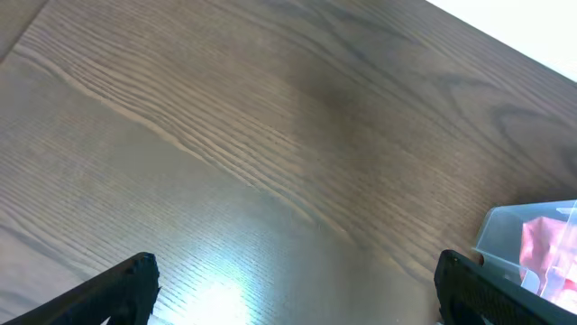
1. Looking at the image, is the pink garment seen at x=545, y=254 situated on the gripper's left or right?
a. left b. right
b
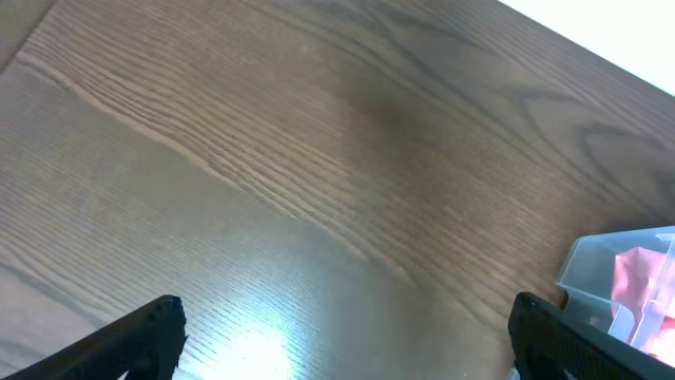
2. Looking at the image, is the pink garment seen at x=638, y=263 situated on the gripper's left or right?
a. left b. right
b
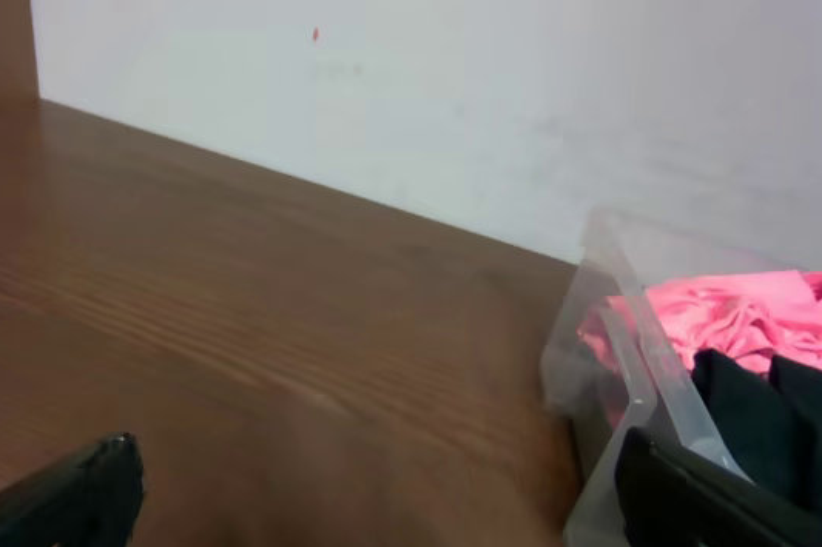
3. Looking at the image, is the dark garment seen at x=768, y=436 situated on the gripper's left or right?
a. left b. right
b
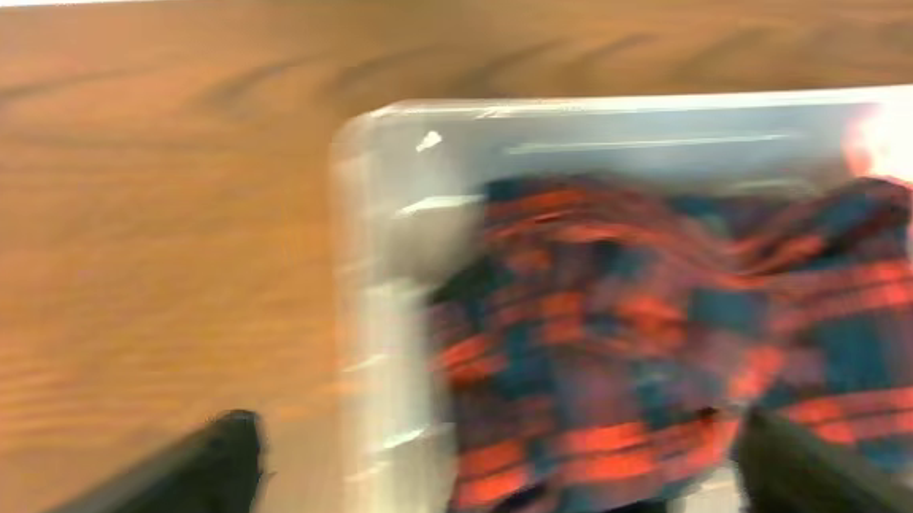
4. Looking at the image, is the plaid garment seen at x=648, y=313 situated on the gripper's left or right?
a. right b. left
a
